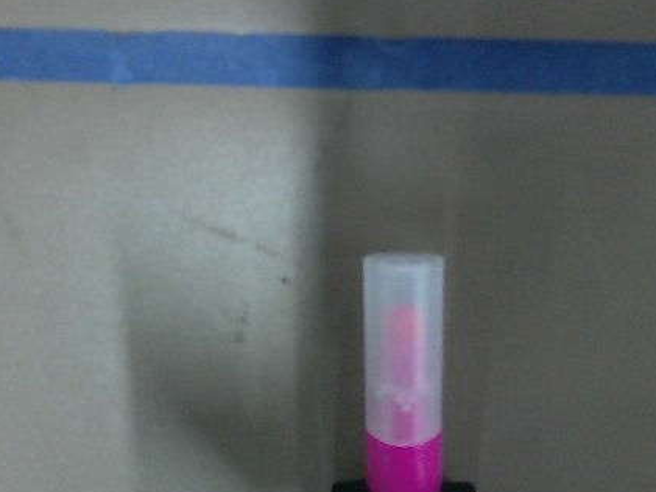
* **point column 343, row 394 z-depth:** 15.2 cm
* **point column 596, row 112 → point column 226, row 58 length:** 7.2 cm
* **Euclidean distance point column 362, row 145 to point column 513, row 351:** 5.3 cm
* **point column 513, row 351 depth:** 14.9 cm
